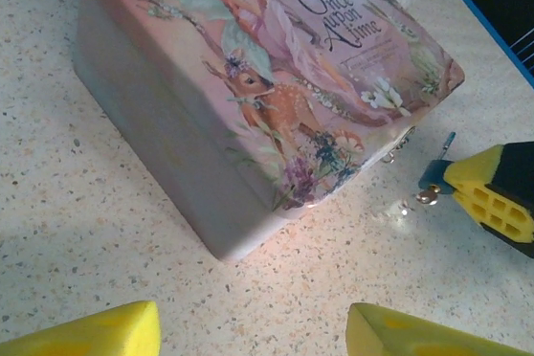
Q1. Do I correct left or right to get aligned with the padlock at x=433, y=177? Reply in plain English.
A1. To center on the padlock at x=433, y=177, the arm must translate right.

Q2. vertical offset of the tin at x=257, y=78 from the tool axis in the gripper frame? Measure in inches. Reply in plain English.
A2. From the hand camera's perspective, the tin at x=257, y=78 is offset from the gripper centerline by 1.4 in up.

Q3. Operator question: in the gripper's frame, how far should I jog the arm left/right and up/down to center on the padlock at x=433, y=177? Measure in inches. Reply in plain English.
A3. The in-plane displacement from the gripper axis to the padlock at x=433, y=177 amounts to 5.1 in right and 1.8 in down.

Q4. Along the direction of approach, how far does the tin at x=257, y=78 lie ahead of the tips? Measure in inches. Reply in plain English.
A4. In the pointing direction, the distance still to close between the jaws and the tin at x=257, y=78 is 4.8 in.

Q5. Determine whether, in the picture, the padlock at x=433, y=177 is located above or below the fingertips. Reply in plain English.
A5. In the picture, the padlock at x=433, y=177 is above the fingertips.

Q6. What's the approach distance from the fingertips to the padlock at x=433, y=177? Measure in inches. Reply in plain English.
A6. Along the tool axis, the padlock at x=433, y=177 sits beyond the tool tip by 7.0 in.

